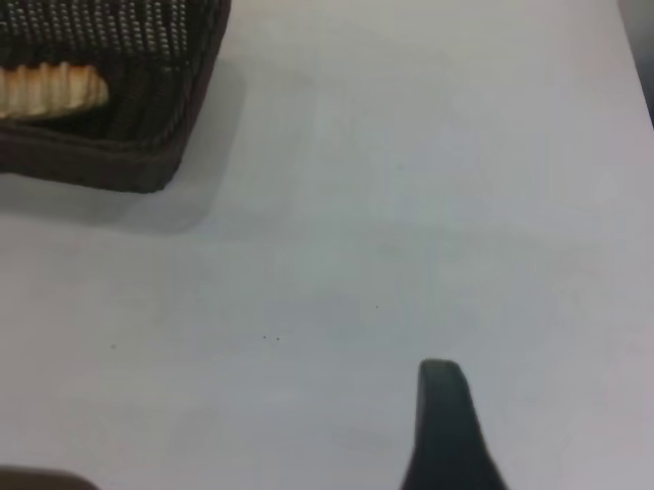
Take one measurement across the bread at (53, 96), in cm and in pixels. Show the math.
Actual span: about 4.3 cm
Endpoints: (52, 65), (55, 117)
Apparent span = sqrt((55 - 52)^2 + (117 - 65)^2) = 52 px
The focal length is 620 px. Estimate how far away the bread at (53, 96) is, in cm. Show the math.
Distance = focal length * actual span / apparent span = 620 * 4.3 / 52 = 51.3 cm
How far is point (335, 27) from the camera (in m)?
0.643
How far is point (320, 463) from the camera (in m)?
0.414
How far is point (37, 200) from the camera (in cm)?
51.1
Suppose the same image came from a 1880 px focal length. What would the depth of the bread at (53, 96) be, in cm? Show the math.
Distance = focal length * actual span / apparent span = 1880 * 4.3 / 52 = 155.5 cm
